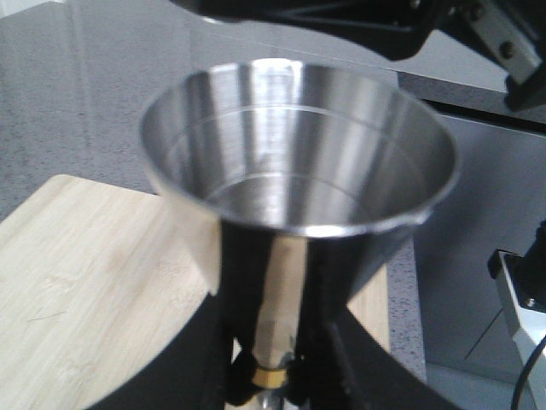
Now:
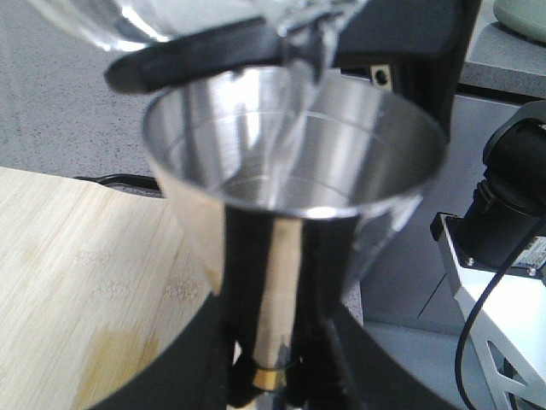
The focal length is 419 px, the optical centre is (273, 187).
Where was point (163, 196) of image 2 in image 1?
hidden
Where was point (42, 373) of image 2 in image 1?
[126, 372]
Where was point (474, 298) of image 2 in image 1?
[535, 342]
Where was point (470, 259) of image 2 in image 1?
[530, 299]
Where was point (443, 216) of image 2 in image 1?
[502, 254]
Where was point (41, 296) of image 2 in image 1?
[126, 301]
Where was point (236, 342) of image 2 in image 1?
moved
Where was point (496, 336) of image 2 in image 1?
out of view
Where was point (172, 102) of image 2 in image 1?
moved
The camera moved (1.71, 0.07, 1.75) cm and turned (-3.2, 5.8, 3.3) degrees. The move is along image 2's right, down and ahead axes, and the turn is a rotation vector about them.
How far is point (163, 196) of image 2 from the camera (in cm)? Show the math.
Match in image 1: hidden, so can't triangulate
Depth by eye: about 33.9 cm
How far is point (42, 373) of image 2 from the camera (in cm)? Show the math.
Match in image 1: (126, 372)
Lens distortion: small
With the camera's turn undone = (126, 372) rotated by (3.2, -5.8, -3.3) degrees = (91, 361)
Parallax in x = 91 - 42 = 49 px
Pixels from centre = 91 - 273 = -182 px
Depth = (focal length * move right - pixels from centre * move ahead) / parallax = (419 * 1.71 - (-182) * 1.75) / 49 = (716.49 - (-318.5)) / 49 = 1034.99 / 49 = 21.1 cm
